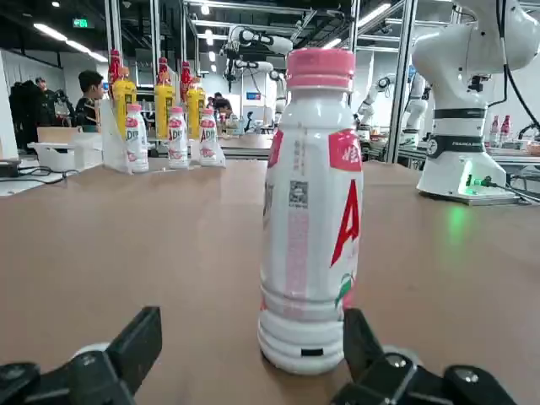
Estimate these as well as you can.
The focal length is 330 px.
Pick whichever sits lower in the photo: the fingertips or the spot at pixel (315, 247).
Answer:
The fingertips
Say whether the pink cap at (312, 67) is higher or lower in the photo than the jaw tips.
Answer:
Higher
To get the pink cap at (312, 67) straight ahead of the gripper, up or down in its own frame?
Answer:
Up
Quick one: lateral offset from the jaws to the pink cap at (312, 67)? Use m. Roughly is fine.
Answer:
0.03 m right
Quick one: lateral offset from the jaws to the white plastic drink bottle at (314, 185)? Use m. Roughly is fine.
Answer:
0.03 m right
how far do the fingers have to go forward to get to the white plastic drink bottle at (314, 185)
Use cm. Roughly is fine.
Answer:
About 4 cm
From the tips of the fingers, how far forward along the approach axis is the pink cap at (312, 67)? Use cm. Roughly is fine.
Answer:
About 4 cm
